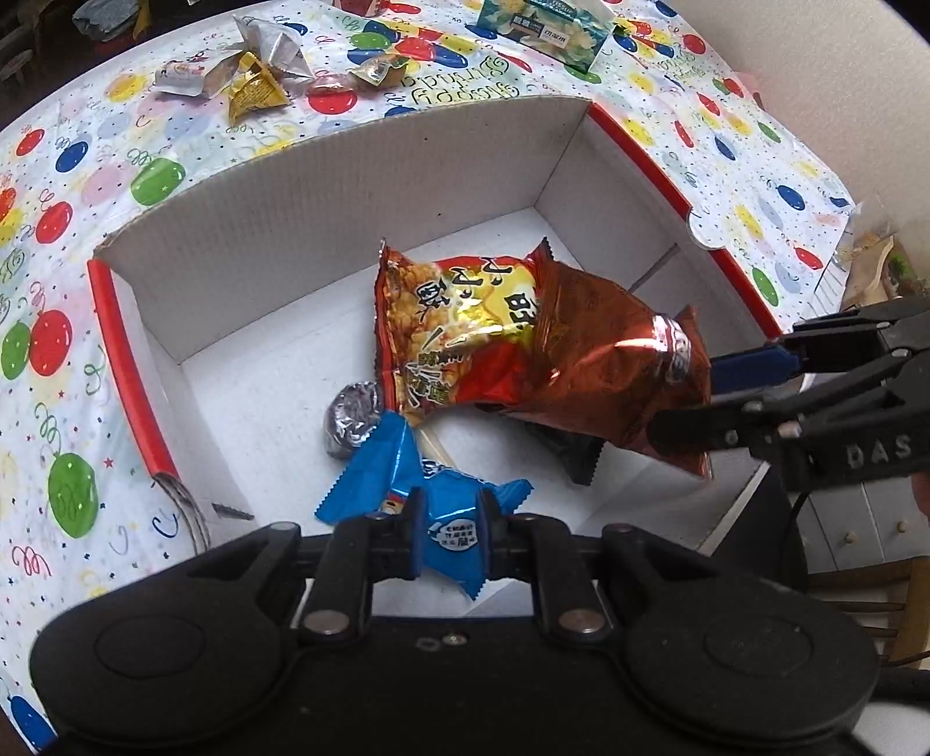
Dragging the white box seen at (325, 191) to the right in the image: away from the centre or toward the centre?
toward the centre
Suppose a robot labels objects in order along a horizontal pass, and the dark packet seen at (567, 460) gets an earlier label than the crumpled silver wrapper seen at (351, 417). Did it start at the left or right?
right
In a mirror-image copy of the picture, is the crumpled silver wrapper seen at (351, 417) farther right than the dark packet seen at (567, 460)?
yes
